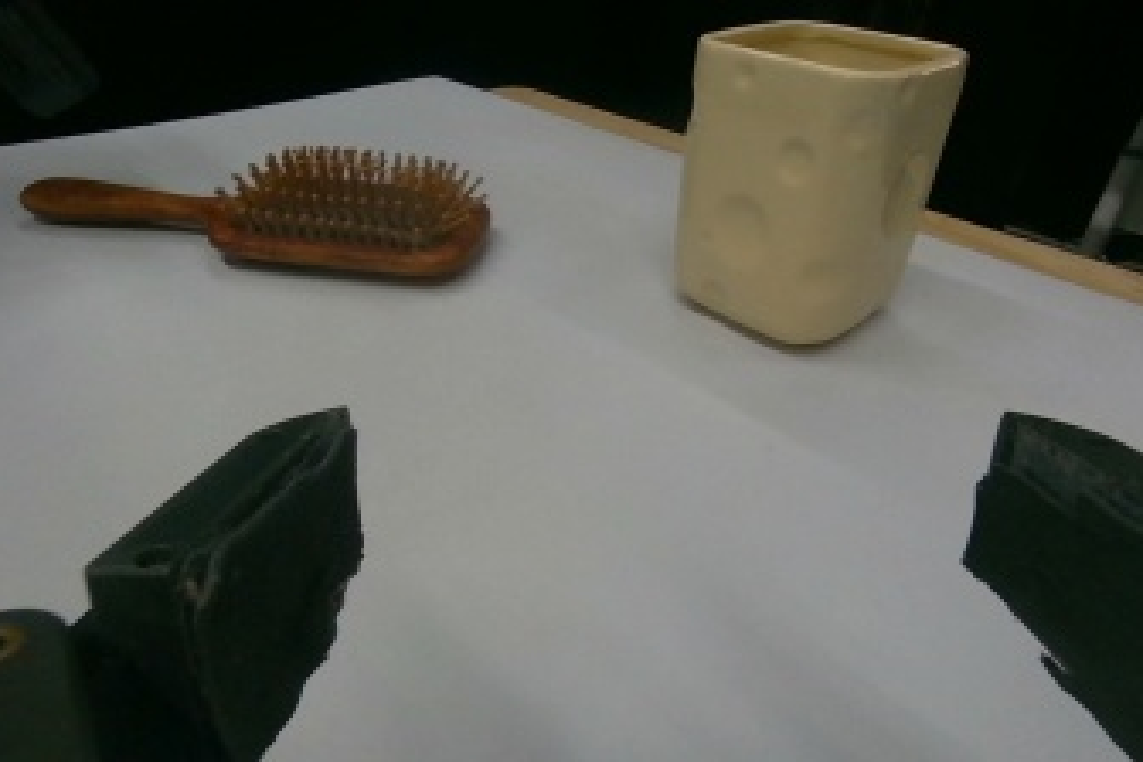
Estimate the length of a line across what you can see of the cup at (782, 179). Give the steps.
Actual size ≈ 9.7 cm
Edges: (684, 163), (922, 203)
Size in the image = √((922 - 684)² + (203 - 163)²) = 241 px
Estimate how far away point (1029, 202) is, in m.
1.509
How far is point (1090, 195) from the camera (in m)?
1.459
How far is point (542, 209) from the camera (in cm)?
42.4
